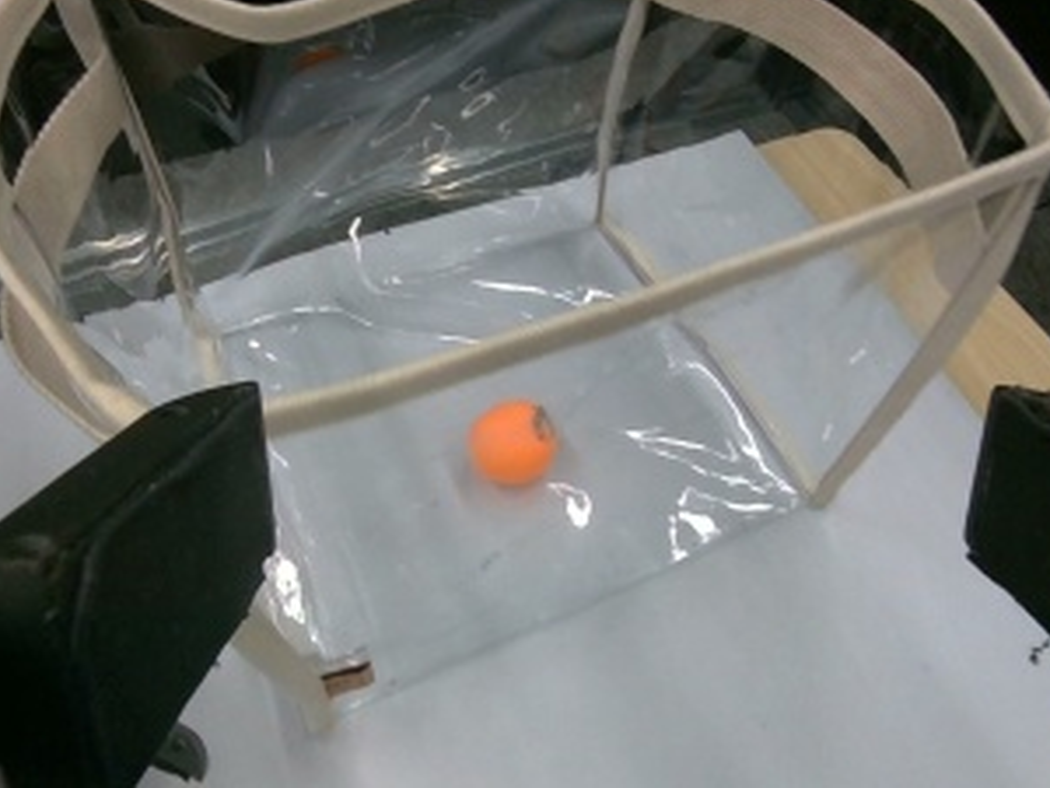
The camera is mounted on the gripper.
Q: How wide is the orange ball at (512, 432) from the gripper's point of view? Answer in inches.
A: About 1.6 inches.
